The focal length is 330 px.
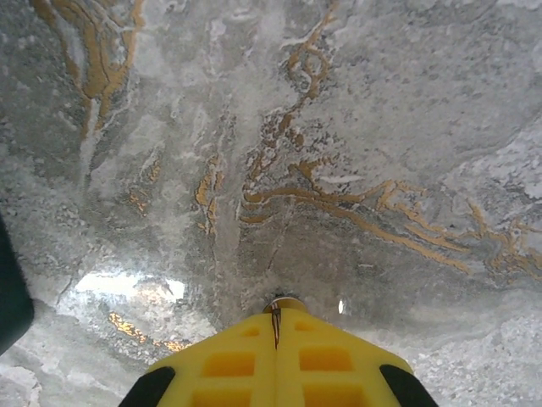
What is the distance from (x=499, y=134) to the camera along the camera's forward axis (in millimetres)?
82

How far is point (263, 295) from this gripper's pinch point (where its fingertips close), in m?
0.010

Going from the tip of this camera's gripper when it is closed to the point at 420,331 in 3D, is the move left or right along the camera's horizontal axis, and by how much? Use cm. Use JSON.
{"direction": "right", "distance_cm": 4.4}

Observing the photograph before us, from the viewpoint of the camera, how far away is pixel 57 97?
80 mm

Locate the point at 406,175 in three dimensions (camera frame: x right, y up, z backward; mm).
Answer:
(35, 7, -85)

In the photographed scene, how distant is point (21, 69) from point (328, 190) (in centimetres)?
8.0

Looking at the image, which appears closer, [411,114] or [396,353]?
[411,114]

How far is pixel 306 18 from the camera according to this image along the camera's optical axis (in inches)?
2.94

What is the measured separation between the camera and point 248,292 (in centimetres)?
9.5

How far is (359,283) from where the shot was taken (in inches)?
3.71

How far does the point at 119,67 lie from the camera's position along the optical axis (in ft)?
0.255

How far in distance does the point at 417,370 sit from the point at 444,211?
0.052 meters

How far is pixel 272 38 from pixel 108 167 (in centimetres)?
5.2

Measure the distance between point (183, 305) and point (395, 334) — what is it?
0.210ft

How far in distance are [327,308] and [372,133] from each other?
0.051 metres

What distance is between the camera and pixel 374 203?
0.087 meters

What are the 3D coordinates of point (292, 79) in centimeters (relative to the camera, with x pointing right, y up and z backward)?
(0.5, 3.0, -7.9)

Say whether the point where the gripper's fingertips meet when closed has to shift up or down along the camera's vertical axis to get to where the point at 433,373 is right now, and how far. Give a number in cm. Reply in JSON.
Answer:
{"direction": "down", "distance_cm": 1.8}

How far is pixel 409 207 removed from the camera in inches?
3.46

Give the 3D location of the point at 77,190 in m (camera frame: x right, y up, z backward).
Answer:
(-0.051, 0.004, -0.086)

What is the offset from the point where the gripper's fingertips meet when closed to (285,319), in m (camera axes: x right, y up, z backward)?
(0.002, 0.006, 0.008)

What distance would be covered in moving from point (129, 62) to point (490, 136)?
0.297 ft

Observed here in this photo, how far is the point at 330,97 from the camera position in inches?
3.14
